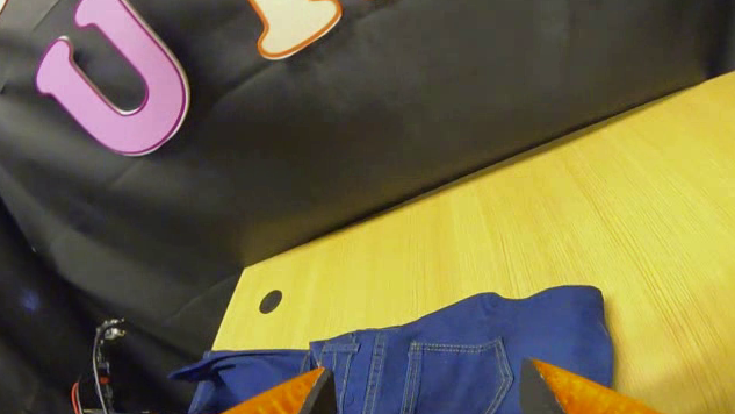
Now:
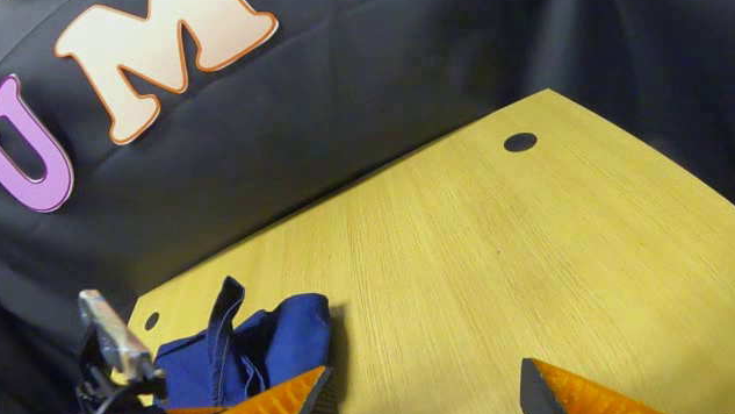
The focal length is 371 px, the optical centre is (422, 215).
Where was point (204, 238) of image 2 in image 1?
[363, 197]
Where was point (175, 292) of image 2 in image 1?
[306, 265]
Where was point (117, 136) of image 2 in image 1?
[270, 48]
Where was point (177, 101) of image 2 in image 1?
[365, 9]
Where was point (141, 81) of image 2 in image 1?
out of view
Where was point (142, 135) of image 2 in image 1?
[308, 48]
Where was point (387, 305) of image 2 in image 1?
[685, 284]
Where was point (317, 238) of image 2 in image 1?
[543, 201]
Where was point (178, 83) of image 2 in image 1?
out of view
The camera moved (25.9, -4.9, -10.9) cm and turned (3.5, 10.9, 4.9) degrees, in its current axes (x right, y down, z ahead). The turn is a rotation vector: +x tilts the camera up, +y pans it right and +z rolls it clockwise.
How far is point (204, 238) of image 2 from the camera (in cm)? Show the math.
In image 1: (363, 197)
Lens distortion: too large to triangulate
Depth ≈ 72.4 cm
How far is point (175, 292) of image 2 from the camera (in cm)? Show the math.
In image 1: (306, 265)
Lens distortion: too large to triangulate
Depth ≈ 71.6 cm
